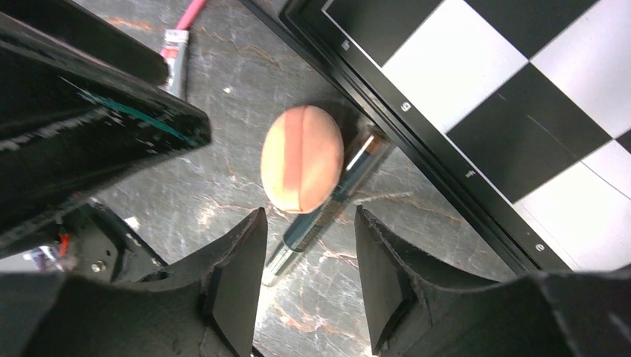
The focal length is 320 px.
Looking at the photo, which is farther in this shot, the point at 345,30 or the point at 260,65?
the point at 260,65

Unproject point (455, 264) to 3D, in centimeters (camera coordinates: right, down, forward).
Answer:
(7.4, 4.4, 16.6)

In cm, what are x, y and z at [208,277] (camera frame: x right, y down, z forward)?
(-2.4, 2.2, 7.4)

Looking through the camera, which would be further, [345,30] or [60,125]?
[345,30]

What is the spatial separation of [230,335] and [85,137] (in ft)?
0.231

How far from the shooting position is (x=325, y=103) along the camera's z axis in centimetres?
18.0

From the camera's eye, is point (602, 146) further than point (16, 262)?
No

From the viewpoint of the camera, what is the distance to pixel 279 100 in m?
0.193

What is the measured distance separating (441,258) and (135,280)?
27.0cm

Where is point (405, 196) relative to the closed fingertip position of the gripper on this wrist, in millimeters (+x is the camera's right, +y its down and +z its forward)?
(50, -8, 21)

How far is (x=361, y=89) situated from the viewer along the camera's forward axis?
0.132 m

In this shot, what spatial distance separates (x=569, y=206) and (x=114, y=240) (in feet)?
1.071

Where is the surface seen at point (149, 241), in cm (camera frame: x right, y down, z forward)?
(-14.2, 5.4, 27.7)

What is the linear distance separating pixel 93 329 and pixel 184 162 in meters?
0.215

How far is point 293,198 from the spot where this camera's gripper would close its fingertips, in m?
0.027

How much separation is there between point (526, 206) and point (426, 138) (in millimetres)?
42

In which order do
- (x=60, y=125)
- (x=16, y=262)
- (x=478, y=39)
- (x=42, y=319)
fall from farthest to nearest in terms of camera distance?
(x=16, y=262)
(x=478, y=39)
(x=60, y=125)
(x=42, y=319)

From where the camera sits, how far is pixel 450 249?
0.166 m

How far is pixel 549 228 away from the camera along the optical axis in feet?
0.370

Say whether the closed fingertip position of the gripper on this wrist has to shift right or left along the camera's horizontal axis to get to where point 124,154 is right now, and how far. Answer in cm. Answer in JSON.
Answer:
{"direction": "left", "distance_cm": 6.0}

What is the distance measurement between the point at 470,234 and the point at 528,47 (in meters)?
0.090

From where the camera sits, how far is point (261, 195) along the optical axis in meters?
0.213

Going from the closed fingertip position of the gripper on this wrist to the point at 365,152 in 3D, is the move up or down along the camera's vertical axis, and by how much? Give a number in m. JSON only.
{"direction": "up", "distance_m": 0.030}

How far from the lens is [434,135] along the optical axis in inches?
4.87

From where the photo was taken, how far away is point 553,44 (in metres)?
0.102

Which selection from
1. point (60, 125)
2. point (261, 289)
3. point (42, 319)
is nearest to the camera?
point (42, 319)

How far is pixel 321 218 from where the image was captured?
0.184m
